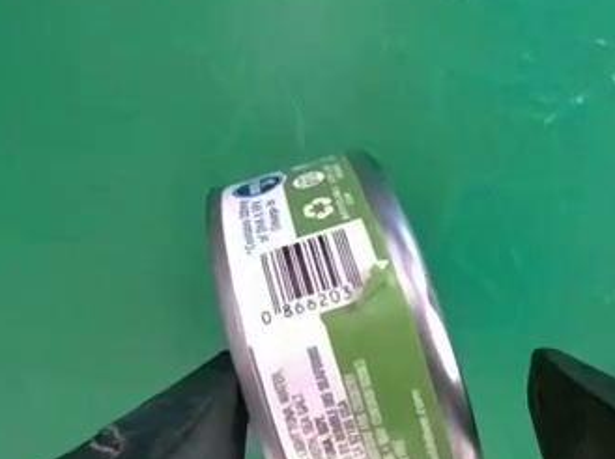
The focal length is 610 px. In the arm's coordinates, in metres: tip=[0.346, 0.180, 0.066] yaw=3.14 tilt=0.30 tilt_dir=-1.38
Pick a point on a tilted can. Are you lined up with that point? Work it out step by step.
Tilted can: pixel (341, 366)
Spot straight below the gripper: (405, 381)
Gap right in the image ≈ -0.010 m
Gap up in the image ≈ 0.005 m
Image right, in the arm's axes = (cos(yaw), sin(yaw)) = (cos(3.14), sin(3.14)) = (-1.000, 0.002)
Image up, in the arm's axes = (-sin(yaw), cos(yaw)) = (-0.002, -1.000)
Move = gap right × image right + gap up × image up = -0.010 × (-1.000, 0.002) + 0.005 × (-0.002, -1.000) = (0.010, -0.005) m
Goal = tip + move = (0.346, 0.180) + (0.010, -0.005) = (0.356, 0.175) m
Length of the move = √(0.010² + (-0.005)²) = 0.011 m
Lined up (within 0.02 m)? 0.011 < 0.02, so yes
